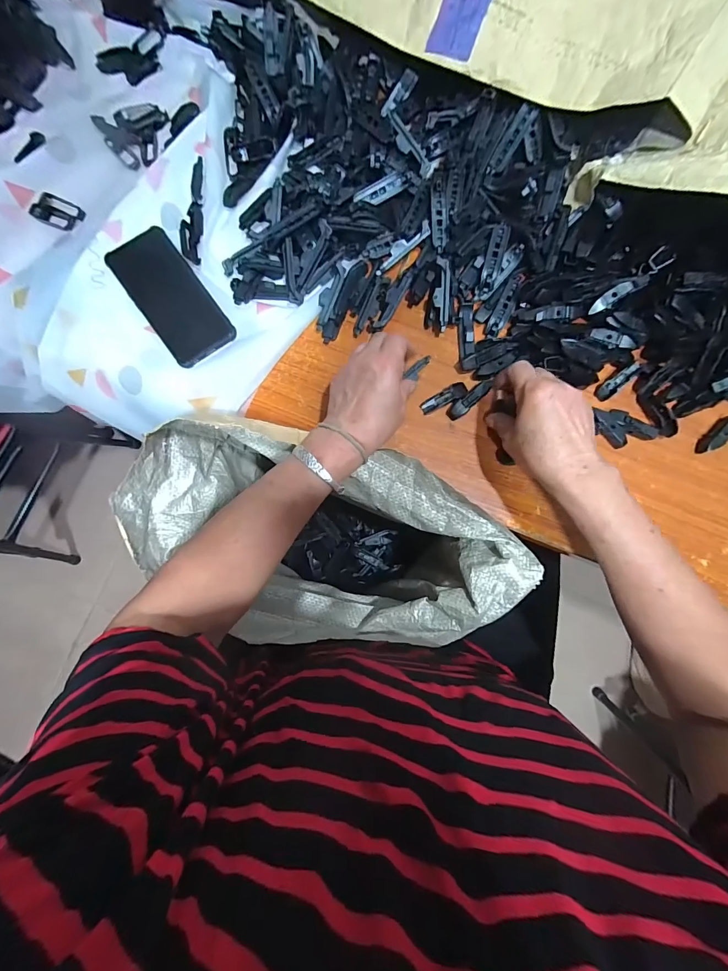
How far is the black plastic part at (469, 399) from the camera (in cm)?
41.5
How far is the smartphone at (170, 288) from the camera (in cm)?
42.8
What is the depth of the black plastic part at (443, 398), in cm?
41.3
